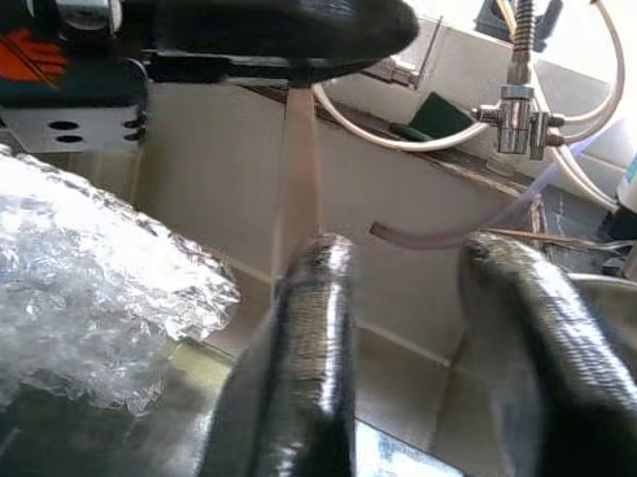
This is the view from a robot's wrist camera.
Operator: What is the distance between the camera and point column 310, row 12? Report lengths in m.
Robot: 0.122 m
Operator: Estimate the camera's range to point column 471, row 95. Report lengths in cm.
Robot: 56.0 cm
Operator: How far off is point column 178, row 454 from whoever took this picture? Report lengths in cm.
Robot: 14.4 cm
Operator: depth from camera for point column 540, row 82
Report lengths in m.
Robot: 0.534 m
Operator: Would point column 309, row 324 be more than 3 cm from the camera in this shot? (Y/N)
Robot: Y
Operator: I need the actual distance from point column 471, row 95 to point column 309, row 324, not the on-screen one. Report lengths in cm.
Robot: 54.9 cm
